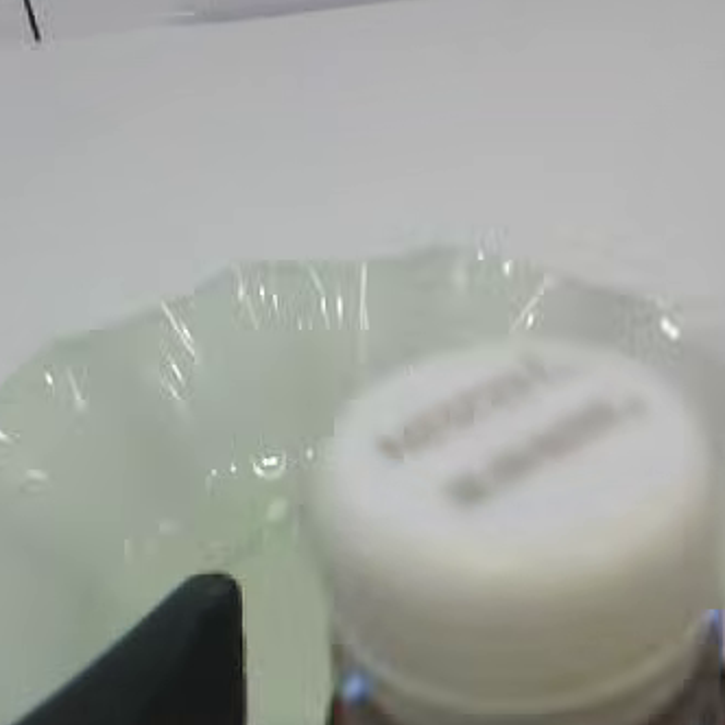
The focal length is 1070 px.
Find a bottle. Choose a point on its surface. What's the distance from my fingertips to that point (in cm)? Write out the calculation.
Where the fingertips would meet: pixel (496, 645), depth ≈ 12.0 cm
Bottle: pixel (533, 717), depth ≈ 7.5 cm
Ahead = object depth − fingertip depth = 7.5 − 12.0 = -4.5 cm
Right of the fingertips ≈ 0.2 cm
Down from the fingertips ≈ -0.7 cm
Distance = √(ahead² + right² + down²) = √((-4.5)² + 0.2² + (-0.7)²) = 4.6 cm
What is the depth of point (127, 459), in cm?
32.7
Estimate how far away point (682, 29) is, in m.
0.805
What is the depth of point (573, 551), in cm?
7.0
